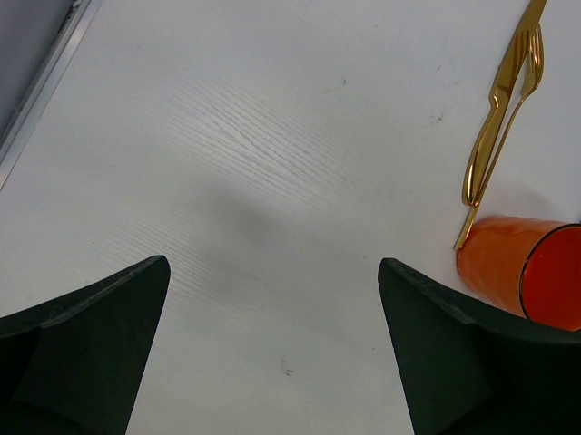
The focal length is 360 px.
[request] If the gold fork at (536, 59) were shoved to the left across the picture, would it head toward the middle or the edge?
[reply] The middle
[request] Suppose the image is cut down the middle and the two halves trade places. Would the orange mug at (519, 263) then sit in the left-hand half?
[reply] Yes
